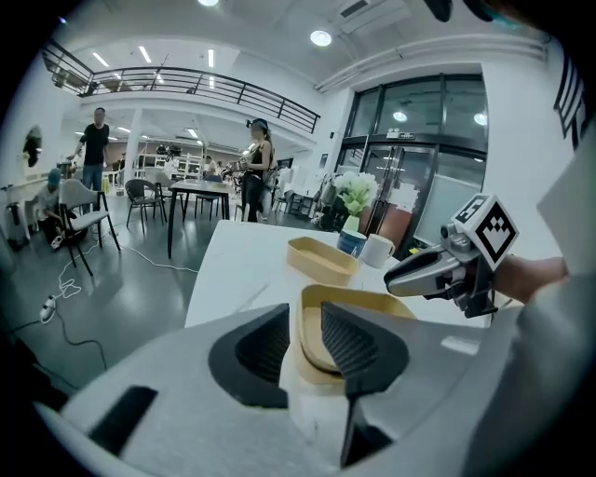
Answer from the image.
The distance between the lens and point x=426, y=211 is 2.0 metres.
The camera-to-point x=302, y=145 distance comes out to 4.1 metres.
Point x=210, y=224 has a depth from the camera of 2.2 metres.
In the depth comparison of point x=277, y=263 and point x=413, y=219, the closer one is point x=277, y=263.
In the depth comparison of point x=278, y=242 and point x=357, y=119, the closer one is point x=278, y=242.
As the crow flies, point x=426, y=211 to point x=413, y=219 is 0.3 metres.
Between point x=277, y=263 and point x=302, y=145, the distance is 4.8 metres.
